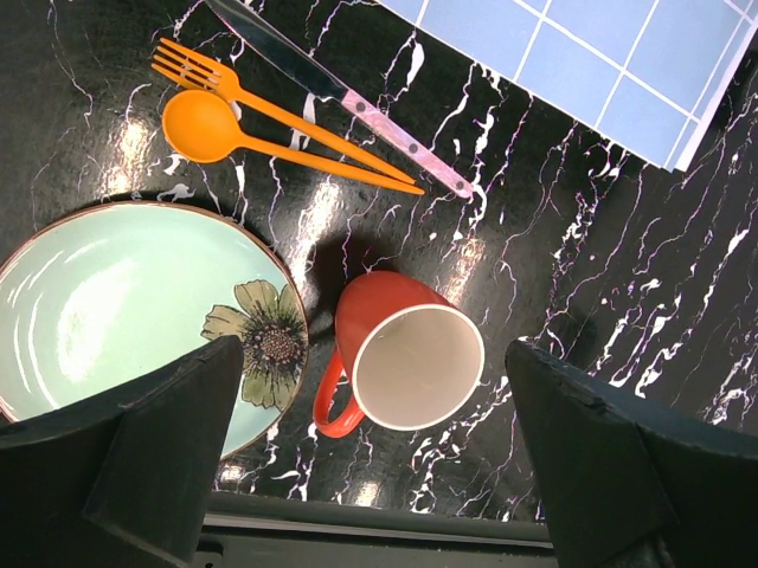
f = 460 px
Input: Compute the distance along the gripper's forward axis from the finger tips to the orange fork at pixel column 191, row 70. (in inches) Format: JSON
Output: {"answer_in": 7.6}
Input: Tell me which is closer to the gripper: the pale green round plate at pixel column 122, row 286 or the mug. Format: JSON
Output: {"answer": "mug"}
Input: How far forward must the end effector still travel before its fingertips draw even with the pink-handled knife (inches)? Format: JSON
Output: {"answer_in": 8.5}
Input: How far from the tips of my gripper is the orange spoon (inches)? Format: JSON
Output: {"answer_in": 7.9}
Input: By how much, and which way, is the orange fork off to the side of the gripper (inches)? Format: JSON Count right as positive.
Output: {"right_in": -4.4}
Input: how much left or right till im lined up with the pink-handled knife
(in inches) Format: JSON Positive means right.
Output: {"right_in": -3.1}
